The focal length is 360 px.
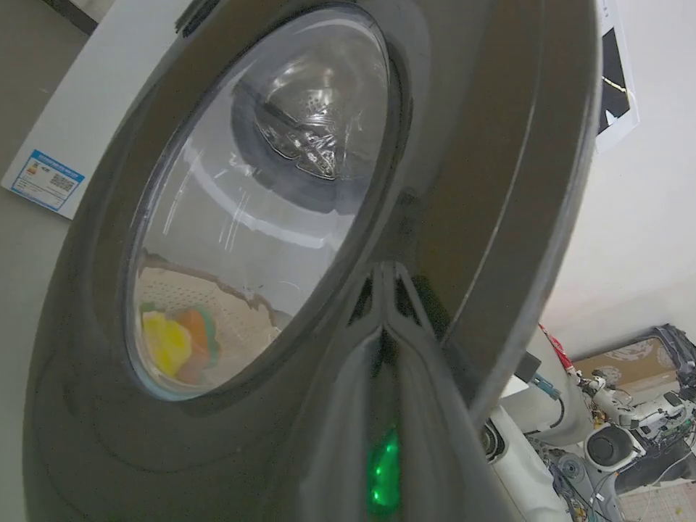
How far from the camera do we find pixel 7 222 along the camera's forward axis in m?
0.569

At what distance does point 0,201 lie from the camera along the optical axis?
22.45 inches

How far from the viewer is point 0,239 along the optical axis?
1.817 feet

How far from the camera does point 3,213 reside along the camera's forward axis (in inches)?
22.39

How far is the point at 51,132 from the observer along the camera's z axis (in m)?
0.515

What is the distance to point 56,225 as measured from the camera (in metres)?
0.619

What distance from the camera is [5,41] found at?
0.659 m
